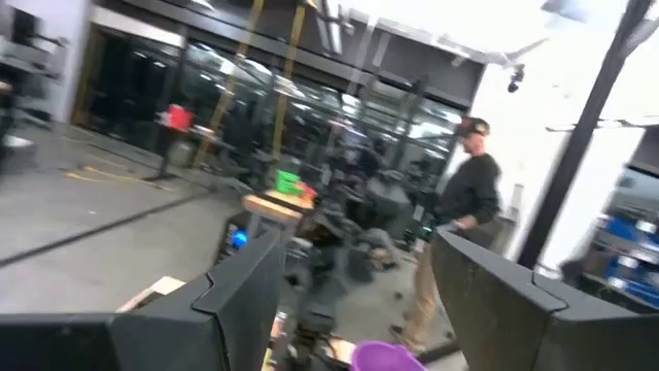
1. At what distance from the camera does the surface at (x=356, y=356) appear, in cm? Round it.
64
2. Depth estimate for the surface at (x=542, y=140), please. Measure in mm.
3949
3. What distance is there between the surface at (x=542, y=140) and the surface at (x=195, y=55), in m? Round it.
4.78
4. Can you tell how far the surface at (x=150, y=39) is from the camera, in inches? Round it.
190
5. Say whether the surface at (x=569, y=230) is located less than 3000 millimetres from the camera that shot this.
No
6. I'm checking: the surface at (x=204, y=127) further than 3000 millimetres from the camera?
Yes
